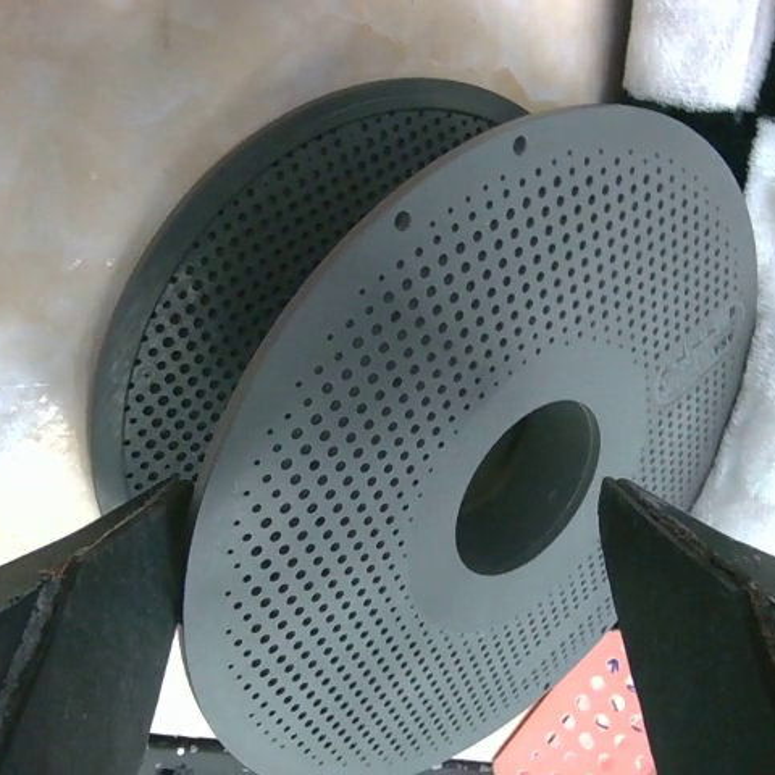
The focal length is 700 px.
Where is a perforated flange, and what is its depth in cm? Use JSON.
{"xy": [273, 205], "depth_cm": 17.5}
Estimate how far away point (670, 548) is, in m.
0.096
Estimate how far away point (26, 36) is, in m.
0.136
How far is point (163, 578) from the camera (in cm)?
10.8
